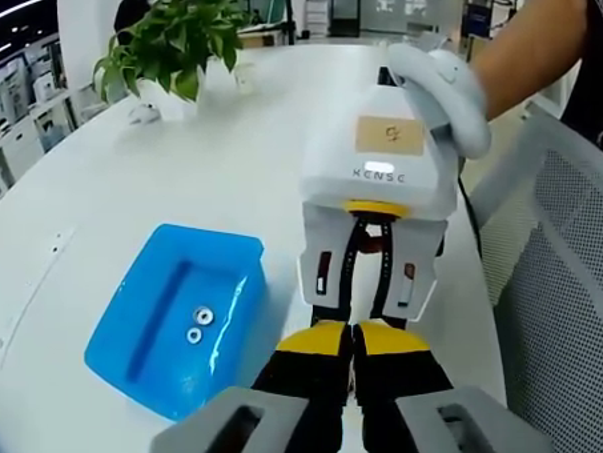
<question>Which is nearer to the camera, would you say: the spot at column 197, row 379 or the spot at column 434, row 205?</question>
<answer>the spot at column 434, row 205</answer>
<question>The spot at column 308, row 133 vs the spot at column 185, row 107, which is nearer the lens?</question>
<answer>the spot at column 308, row 133</answer>
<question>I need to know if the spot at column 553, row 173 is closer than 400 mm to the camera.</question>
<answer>yes</answer>
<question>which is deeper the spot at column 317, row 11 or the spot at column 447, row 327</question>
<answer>the spot at column 317, row 11</answer>
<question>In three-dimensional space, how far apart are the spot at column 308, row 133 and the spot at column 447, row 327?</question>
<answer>411 mm</answer>
